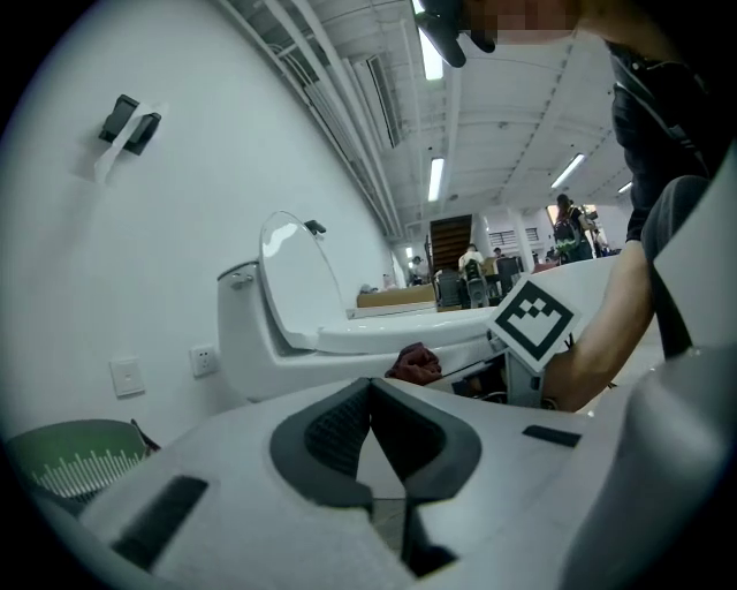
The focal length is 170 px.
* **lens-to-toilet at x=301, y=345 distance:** 34.7 cm.
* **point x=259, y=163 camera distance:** 74.0 cm.
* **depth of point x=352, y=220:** 220.1 cm.
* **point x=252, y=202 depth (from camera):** 70.9 cm.
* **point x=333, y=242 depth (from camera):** 156.2 cm.
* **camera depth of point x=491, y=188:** 318.1 cm.
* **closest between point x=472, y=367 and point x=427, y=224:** Point x=472, y=367.
